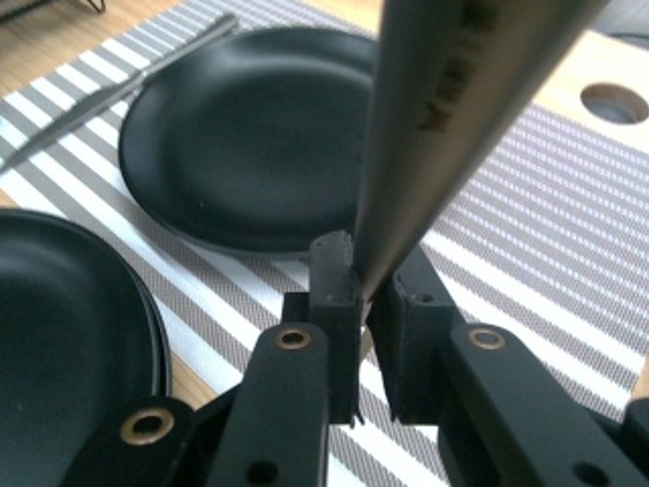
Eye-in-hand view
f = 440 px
(1) When you look at this picture and think about how far things are from the camera, which would you say is nearer, pixel column 428, row 388 or pixel column 337, row 138?
Solution: It looks like pixel column 428, row 388 is nearer.
(2) distance from camera to pixel column 639, row 181 in m? Roughly is fine.
Solution: Estimated at 0.29 metres.
(3) is the camera less than 0.4 metres away from pixel column 242, row 98
Solution: Yes
(4) What's the camera's distance to pixel column 623, row 124 in m? Roughly is fine.
Solution: The depth is 0.33 metres.
(5) What's the range from the camera to pixel column 13, row 266 in m? Roughly is fine.
Solution: The camera is 0.23 metres from pixel column 13, row 266.
